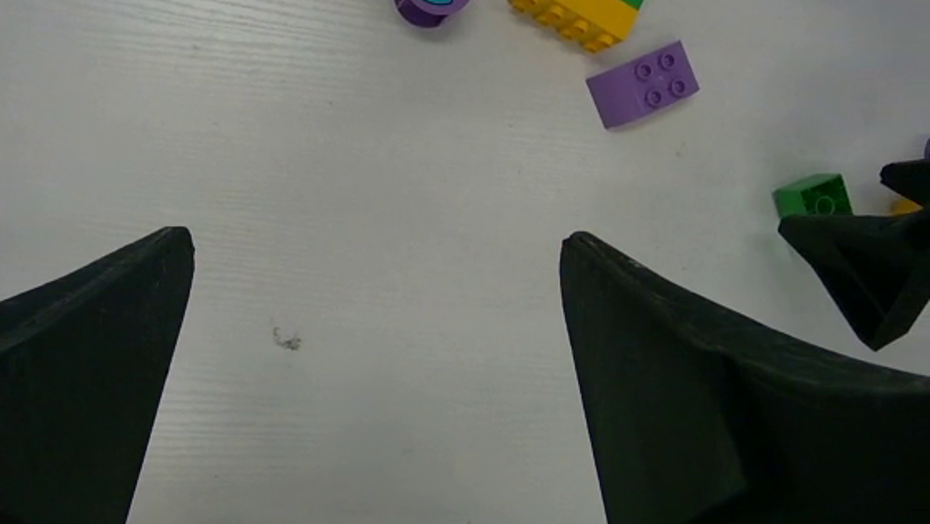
Suppose someone mistakenly exchanged the positions of the green lego @ 818,194 and the yellow brick @ 564,2. Would the yellow brick @ 564,2 end up on the right or left of the green lego @ 818,194 from this camera's view?
(1) left
(2) right
-> 2
To stop the green lego @ 818,194 from being pushed sideways into the yellow brick @ 564,2, which side of the green lego @ 818,194 should a stopper go on, left or right, as the camera sees it?
(1) left
(2) right
-> 1
